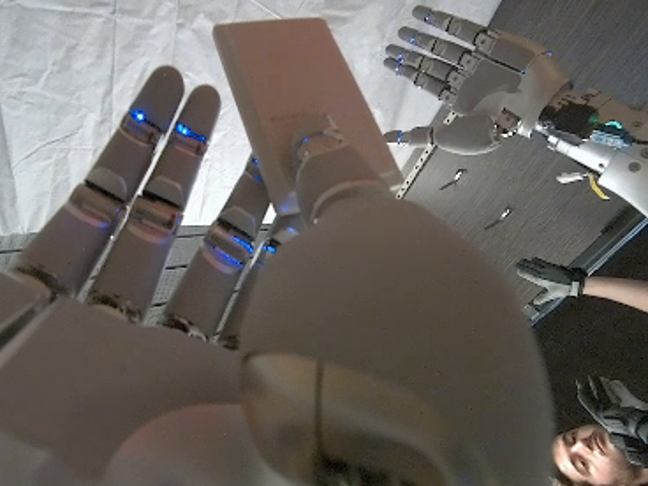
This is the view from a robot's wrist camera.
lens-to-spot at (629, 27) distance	182 cm
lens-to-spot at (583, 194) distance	197 cm
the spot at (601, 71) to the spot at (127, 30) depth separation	127 cm
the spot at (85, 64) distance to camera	63 cm
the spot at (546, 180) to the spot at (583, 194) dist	15 cm
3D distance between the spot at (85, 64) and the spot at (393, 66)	54 cm
